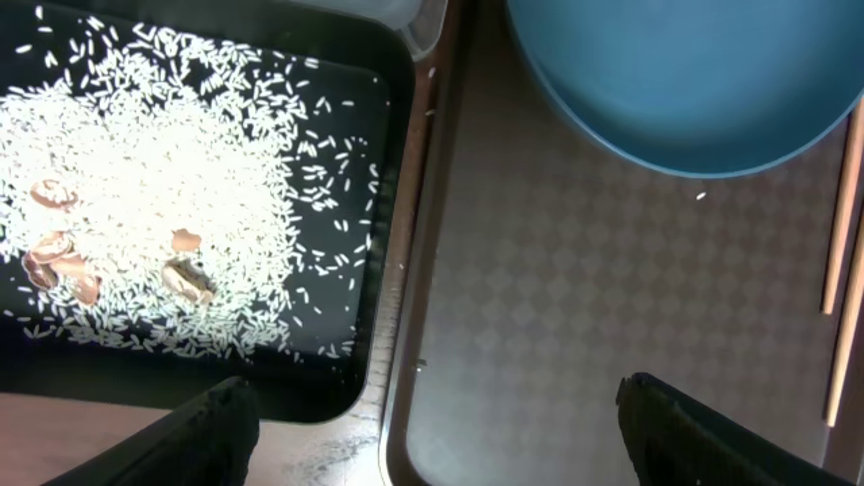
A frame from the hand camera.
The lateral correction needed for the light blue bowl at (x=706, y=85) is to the right.
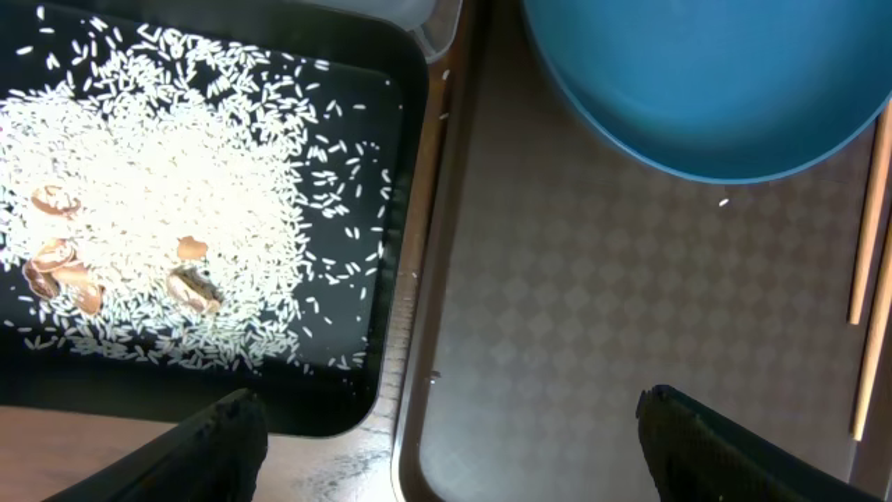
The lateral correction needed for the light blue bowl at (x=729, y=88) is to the right.
